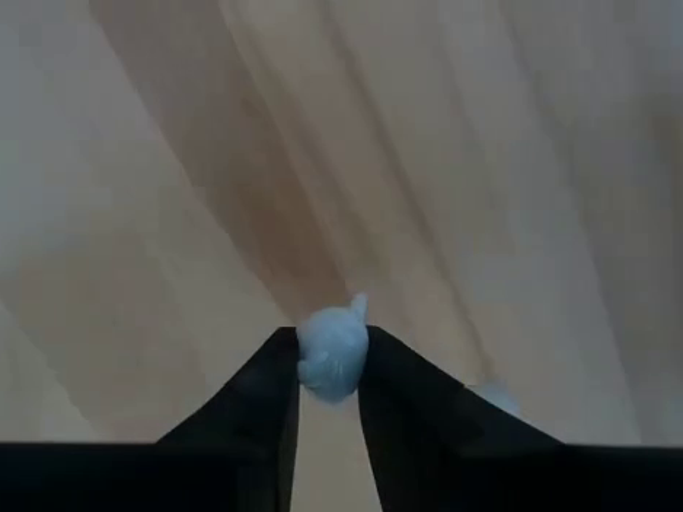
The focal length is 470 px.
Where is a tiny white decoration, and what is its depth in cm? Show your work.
Location: (332, 350)
Opposite edges: (333, 307), (333, 401)
Size in the image = 401 - 307 = 94 px
True size ≈ 1.8 cm
Depth = focal length · true size / size in the image = 470 · 1.8 / 94 = 9.0 cm
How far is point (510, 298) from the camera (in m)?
0.128
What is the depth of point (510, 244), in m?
0.124
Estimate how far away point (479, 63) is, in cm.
11.0
